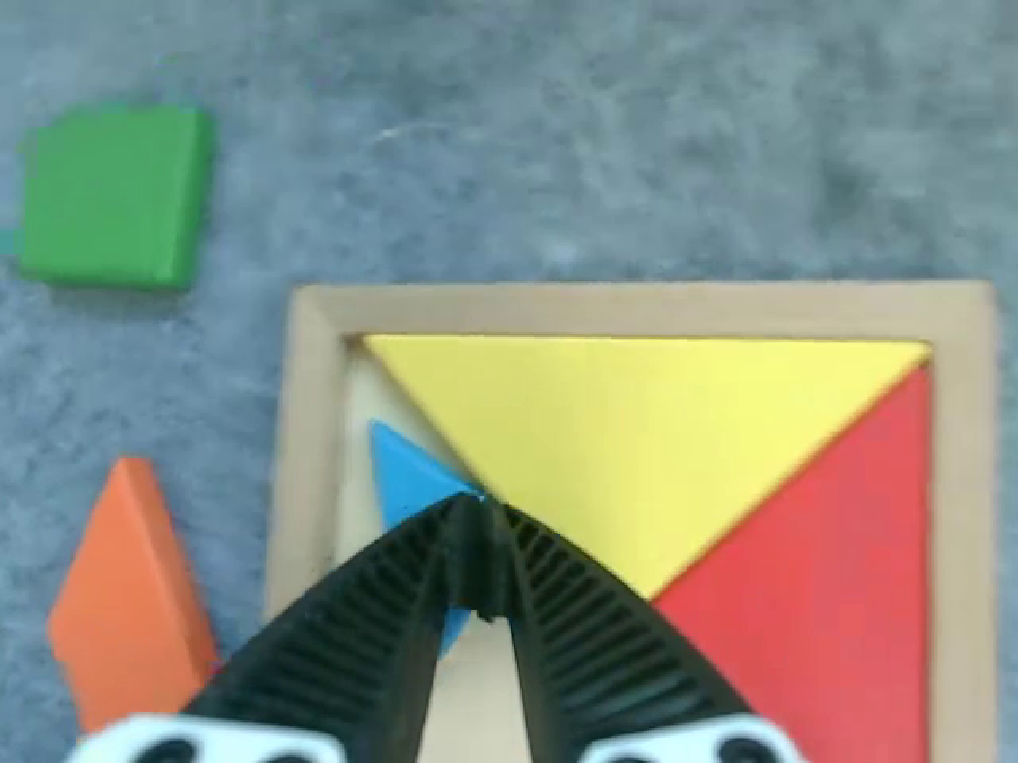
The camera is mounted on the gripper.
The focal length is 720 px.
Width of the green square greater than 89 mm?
No.
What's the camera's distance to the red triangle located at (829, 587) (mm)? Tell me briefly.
It's about 111 mm away.
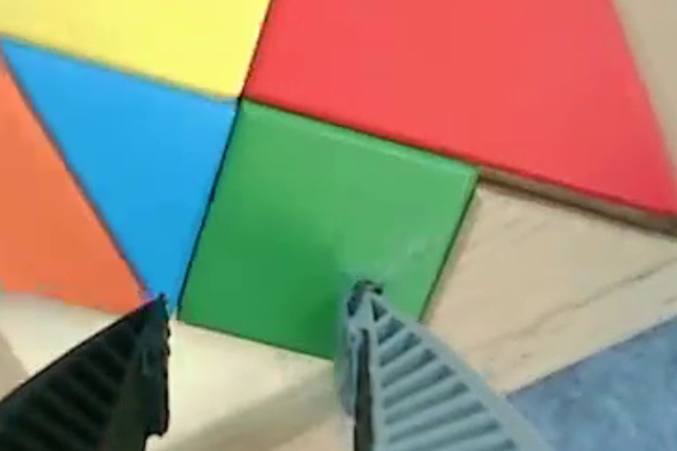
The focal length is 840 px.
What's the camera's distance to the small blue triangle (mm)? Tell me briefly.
It's about 119 mm away.
